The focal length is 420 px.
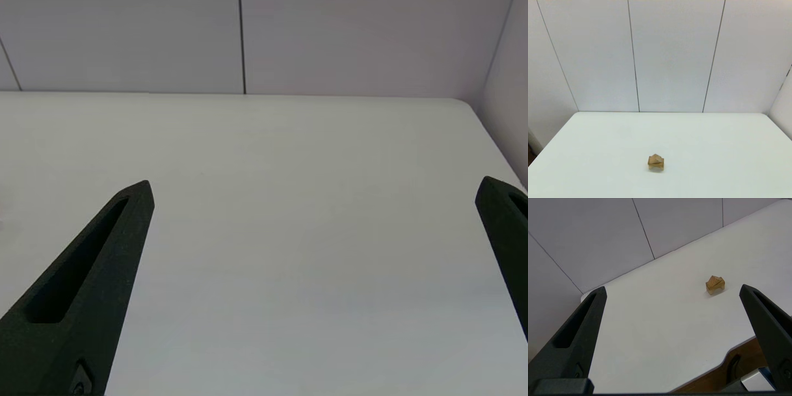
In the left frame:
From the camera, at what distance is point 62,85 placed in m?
0.679

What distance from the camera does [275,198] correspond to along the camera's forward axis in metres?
0.483

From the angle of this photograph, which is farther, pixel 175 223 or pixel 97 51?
pixel 97 51

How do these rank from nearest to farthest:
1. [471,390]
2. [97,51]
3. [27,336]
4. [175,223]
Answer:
[27,336] → [471,390] → [175,223] → [97,51]

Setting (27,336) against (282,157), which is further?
(282,157)

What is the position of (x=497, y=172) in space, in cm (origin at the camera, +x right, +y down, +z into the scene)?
(29.4, -3.2, 51.9)

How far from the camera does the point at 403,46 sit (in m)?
0.614

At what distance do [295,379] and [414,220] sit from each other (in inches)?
8.92

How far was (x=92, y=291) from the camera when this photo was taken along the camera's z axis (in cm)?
8.4

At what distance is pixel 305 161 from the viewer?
54.2 cm

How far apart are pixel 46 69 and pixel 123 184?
0.970 feet

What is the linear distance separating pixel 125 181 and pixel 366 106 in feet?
1.257

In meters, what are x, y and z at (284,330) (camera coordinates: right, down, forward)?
(0.018, 0.109, 0.342)

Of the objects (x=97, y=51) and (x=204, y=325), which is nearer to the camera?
(x=204, y=325)

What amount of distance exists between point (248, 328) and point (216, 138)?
0.317 m

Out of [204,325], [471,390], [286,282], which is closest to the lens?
[471,390]

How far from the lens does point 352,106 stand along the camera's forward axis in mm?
666

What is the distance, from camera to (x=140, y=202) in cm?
11.4

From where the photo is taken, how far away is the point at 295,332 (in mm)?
341

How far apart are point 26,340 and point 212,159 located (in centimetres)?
48.4

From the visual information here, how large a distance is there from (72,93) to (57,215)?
0.315m

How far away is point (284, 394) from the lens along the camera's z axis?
0.300 m

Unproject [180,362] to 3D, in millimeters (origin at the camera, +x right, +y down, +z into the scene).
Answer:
(-65, 127, 321)
